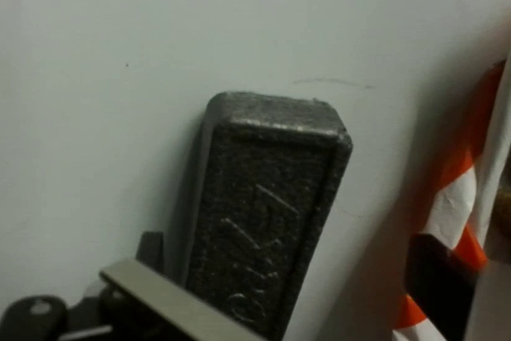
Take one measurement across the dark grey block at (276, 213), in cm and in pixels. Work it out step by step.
Actual size ≈ 5.1 cm
Endpoints: (200, 186), (320, 230)
Size in the image = sqrt((320 - 200)^2 + (230 - 186)^2) = 128 px
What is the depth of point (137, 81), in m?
0.17
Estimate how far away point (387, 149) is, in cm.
19.0
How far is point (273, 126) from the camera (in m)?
0.15
